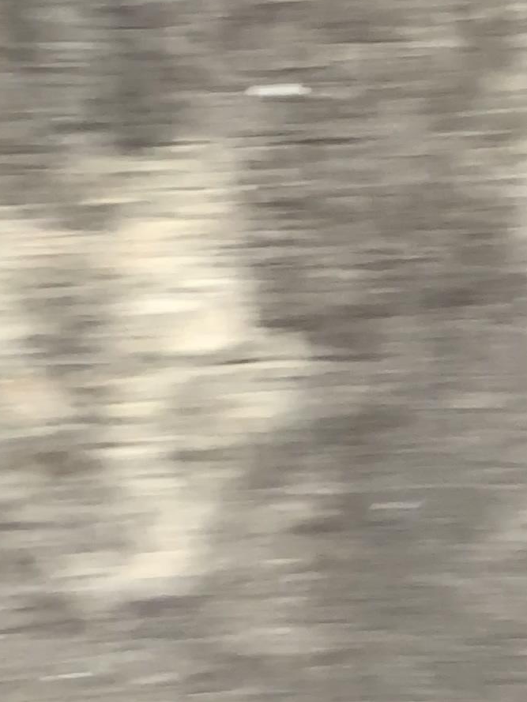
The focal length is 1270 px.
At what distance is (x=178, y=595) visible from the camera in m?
2.14

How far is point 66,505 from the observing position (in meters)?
2.08

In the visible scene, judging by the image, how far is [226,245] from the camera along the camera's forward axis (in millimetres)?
2178

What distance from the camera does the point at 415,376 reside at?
2.29 m

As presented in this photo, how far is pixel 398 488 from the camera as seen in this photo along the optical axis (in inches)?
89.6

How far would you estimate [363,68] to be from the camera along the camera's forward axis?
2.27m

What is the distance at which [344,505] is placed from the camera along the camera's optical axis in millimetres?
2241

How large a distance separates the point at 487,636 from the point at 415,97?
1001 mm

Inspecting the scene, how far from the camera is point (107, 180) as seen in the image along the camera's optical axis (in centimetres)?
211

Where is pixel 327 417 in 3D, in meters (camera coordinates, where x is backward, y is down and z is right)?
(-2.23, 0.12, 0.11)

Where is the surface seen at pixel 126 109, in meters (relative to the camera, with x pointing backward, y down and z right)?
(-2.13, -0.40, -0.22)

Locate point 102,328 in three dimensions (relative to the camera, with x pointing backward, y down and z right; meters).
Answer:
(-2.11, -0.04, -0.26)

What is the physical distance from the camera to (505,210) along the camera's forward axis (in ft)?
7.73
